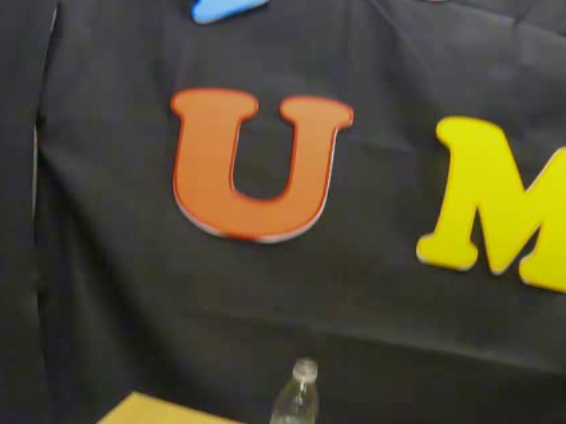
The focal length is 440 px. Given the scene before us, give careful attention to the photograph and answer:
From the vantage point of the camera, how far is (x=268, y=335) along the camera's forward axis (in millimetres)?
694

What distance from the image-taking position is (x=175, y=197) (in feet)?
2.373

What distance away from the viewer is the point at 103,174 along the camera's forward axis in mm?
720

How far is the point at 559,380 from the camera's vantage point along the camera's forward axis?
64.0cm

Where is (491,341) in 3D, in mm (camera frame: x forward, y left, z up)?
(657, -376, -231)

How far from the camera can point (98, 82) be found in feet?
2.348

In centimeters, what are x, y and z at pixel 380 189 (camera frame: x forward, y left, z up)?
(70.2, -16.2, 4.8)

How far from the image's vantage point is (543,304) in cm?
64.6

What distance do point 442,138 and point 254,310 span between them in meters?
0.465

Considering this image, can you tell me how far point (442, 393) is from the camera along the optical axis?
66.1 centimetres

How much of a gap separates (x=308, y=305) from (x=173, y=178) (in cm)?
33.8

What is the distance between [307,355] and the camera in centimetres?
68.6

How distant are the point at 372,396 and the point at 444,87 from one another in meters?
0.622

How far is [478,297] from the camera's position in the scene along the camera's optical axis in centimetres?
66.7

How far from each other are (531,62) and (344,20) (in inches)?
13.67

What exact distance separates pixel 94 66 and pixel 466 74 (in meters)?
0.659

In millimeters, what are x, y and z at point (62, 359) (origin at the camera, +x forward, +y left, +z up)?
(729, 446, -323)

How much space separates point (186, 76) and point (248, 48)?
0.403 ft
